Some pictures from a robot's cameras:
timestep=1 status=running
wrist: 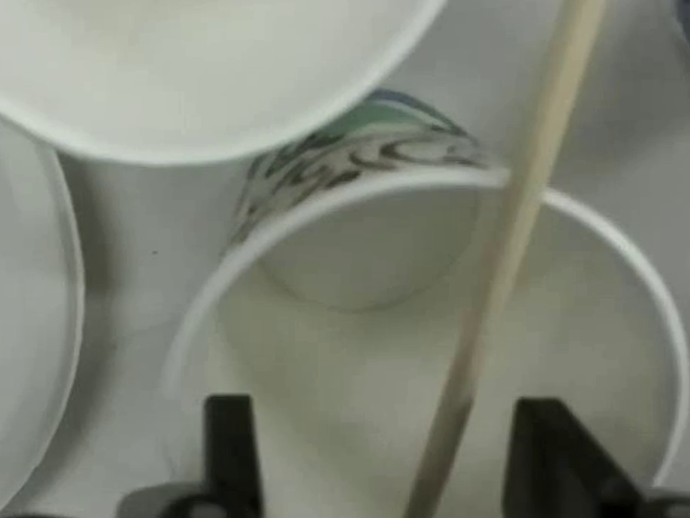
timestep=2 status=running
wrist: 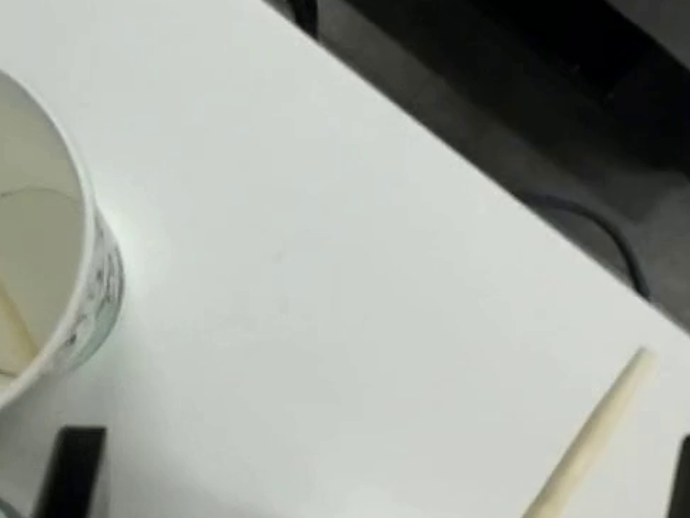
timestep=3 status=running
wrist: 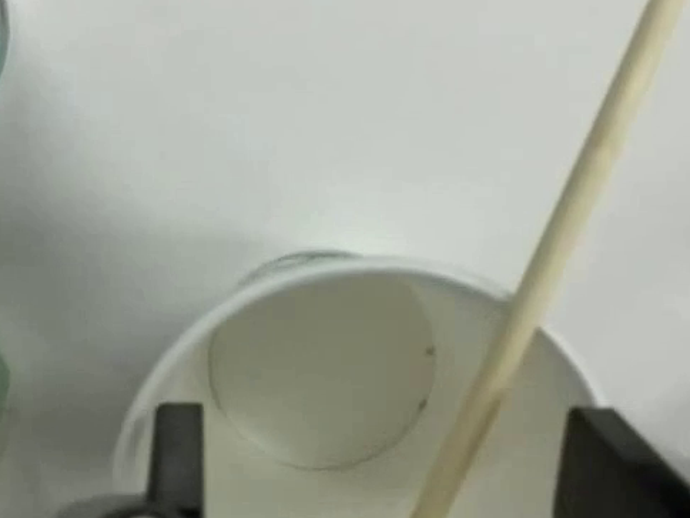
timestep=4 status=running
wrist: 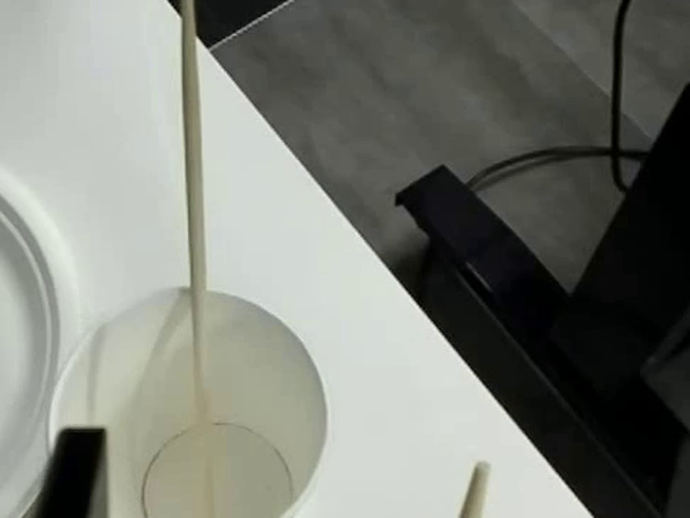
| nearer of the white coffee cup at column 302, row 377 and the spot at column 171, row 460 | The white coffee cup at column 302, row 377 |
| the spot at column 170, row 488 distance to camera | 40.9 cm |
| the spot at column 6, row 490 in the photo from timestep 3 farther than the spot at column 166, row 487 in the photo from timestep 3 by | 15.6 cm |
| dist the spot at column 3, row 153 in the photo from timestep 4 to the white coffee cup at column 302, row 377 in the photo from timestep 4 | 22.4 cm |
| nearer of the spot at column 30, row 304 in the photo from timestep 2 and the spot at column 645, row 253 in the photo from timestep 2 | The spot at column 30, row 304 in the photo from timestep 2 |
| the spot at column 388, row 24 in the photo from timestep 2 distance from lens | 123.4 cm |
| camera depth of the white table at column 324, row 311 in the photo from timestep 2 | 33.1 cm |
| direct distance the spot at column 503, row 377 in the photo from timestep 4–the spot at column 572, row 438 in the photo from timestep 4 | 10.9 cm |
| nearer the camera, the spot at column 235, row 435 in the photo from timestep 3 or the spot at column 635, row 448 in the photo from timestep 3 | The spot at column 635, row 448 in the photo from timestep 3 |
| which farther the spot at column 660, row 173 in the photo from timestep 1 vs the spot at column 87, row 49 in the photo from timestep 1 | The spot at column 660, row 173 in the photo from timestep 1 |
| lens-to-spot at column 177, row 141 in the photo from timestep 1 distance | 16.0 cm |
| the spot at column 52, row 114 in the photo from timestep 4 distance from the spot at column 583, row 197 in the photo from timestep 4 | 107.5 cm |
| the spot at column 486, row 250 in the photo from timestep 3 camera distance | 29.0 cm |
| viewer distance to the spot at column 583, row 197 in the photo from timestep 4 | 146.8 cm |
